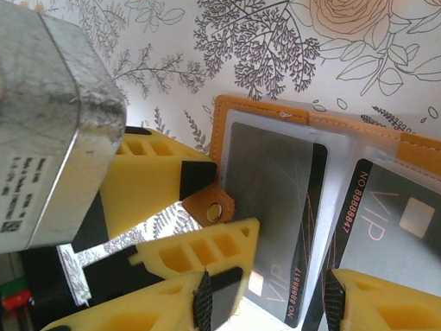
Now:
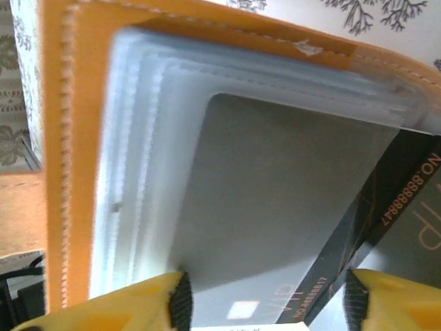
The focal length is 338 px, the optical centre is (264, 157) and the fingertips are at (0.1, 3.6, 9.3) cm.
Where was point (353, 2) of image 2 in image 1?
[251, 84]
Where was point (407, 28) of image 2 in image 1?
[278, 99]
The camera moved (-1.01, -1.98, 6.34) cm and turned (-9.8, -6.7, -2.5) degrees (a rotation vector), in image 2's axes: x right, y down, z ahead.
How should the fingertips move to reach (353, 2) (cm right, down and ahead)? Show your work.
In image 1: (251, 84)
Lens distortion: small
Corrected for the turn = (251, 84) rotated by (9.8, 6.7, 2.5) degrees = (296, 21)
Shift in x = 296 − 353 = -57 px
Pixels from centre = 296 − 264 = 32 px
Depth = (focal length × move right − pixels from centre × move ahead) ÷ shift = (338 × (-1.01) − 32 × 6.34) ÷ (-57) = (-341.38 − 202.88) ÷ (-57) = -544.26 ÷ (-57) = 9.5 cm
Right of the camera = (x − centre x) × depth ÷ focal length = (353 − 264) × 9.5 ÷ 338 = 2.5 cm
Down from the camera = (y − centre y) × depth ÷ focal length = (2 − 157) × 9.5 ÷ 338 = -4.4 cm
From the fingertips = (right, down, depth) − fingertips = (2.5, -4.4, 9.5) − (0.1, 3.6, 9.3) = (2.4, -8.0, 0.2) cm
Between the fingers? no
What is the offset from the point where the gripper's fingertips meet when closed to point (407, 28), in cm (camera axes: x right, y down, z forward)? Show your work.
In image 1: (278, 99)
Lens distortion: small
Corrected for the turn = (278, 99) rotated by (9.8, 6.7, 2.5) degrees = (324, 37)
Shift in x = 324 − 407 = -83 px
Pixels from centre = 324 − 264 = 60 px
Depth = (focal length × move right − pixels from centre × move ahead) ÷ shift = (338 × (-1.01) − 60 × 6.34) ÷ (-83) = (-341.38 − 380.4) ÷ (-83) = -721.78 ÷ (-83) = 8.7 cm
Right of the camera = (x − centre x) × depth ÷ focal length = (407 − 264) × 8.7 ÷ 338 = 3.7 cm
Down from the camera = (y − centre y) × depth ÷ focal length = (28 − 157) × 8.7 ÷ 338 = -3.3 cm
From the fingertips = (right, down, depth) − fingertips = (3.7, -3.3, 8.7) − (0.1, 3.6, 9.3) = (3.6, -6.9, -0.6) cm
Between the fingers? no
